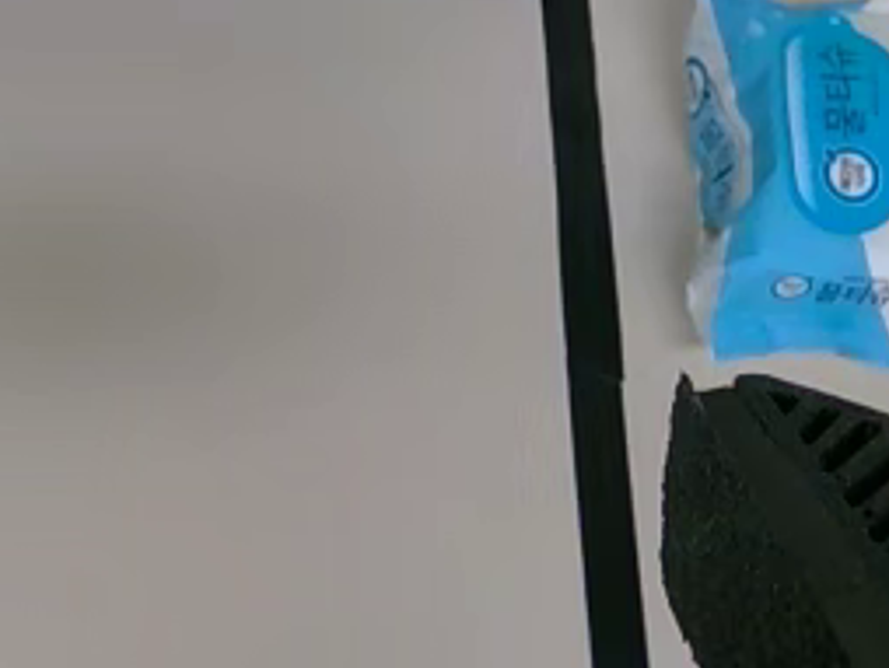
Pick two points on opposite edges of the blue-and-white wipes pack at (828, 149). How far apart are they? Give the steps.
True size ≈ 12.0 cm
Opposite edges: (826, 6), (832, 353)
Size in pixels = √((832 − 826)² + (353 − 6)²) = 347 px
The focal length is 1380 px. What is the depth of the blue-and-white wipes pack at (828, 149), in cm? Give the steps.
Depth = focal length × true size / size in pixels = 1380 × 12.0 / 347 = 47.7 cm
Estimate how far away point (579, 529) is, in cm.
45.1
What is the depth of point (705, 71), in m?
0.49
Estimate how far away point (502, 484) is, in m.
0.46
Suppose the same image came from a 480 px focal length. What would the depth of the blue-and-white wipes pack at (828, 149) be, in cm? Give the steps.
Depth = focal length × true size / size in pixels = 480 × 12.0 / 347 = 16.6 cm
